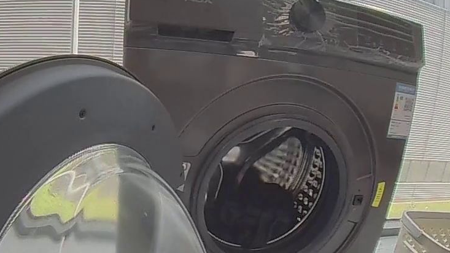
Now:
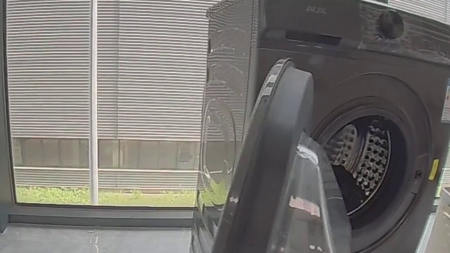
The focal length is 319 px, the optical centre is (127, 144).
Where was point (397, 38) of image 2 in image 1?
[317, 32]
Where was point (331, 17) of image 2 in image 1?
[221, 7]
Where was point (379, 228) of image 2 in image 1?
out of view
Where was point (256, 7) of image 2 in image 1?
[125, 0]
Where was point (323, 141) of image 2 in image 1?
[219, 157]
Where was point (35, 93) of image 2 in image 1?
out of view
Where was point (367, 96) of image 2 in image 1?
[278, 104]
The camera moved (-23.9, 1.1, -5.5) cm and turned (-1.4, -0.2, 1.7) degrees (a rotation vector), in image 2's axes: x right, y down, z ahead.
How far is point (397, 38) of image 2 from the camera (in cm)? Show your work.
Same point in image 1: (317, 32)
Lens distortion: too large to triangulate
Depth by eye ≈ 50.9 cm
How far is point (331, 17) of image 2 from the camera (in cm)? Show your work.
Same point in image 1: (221, 7)
Lens distortion: too large to triangulate
Depth by eye ≈ 50.6 cm
